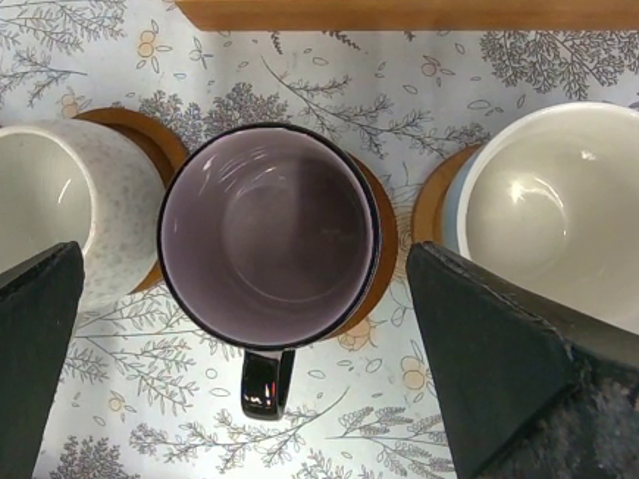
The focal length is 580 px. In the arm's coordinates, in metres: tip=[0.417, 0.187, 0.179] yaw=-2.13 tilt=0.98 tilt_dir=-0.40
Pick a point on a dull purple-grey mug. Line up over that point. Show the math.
Dull purple-grey mug: at (269, 221)
Spot straight below the gripper: (315, 246)
Error right in the picture: about -0.025 m
Error up in the picture: about 0.013 m
Picture right, in the arm's axes = (cos(yaw), sin(yaw)) = (cos(-2.13), sin(-2.13)) = (-0.531, -0.848)
Picture up, in the arm's axes = (-sin(yaw), cos(yaw)) = (0.848, -0.531)
Move = error right * picture right + error up * picture up = -0.025 * (-0.531, -0.848) + 0.013 * (0.848, -0.531) = (0.024, 0.014) m
New position = tip + move = (0.417, 0.187) + (0.024, 0.014) = (0.441, 0.201) m
Distance to move = sqrt(0.024^2 + 0.014^2) = 0.028 m
Lined up before moving (within 0.02 m)? 0.028 >= 0.02, so no
